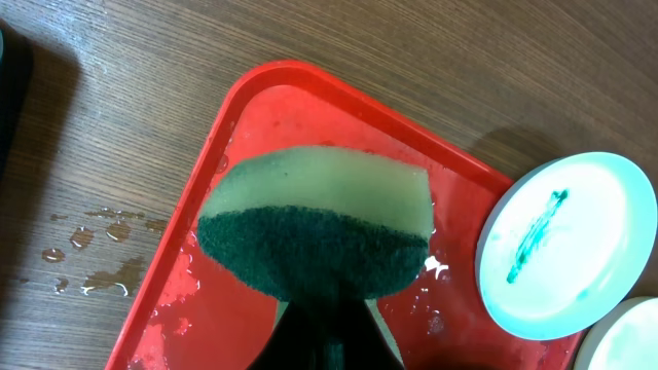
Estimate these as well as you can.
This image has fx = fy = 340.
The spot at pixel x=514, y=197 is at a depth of 27.2 cm.
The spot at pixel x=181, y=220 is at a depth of 22.1 cm.
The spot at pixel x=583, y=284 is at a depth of 33.4 cm.
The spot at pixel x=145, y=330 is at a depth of 23.3 cm.
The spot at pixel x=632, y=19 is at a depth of 32.7 cm.
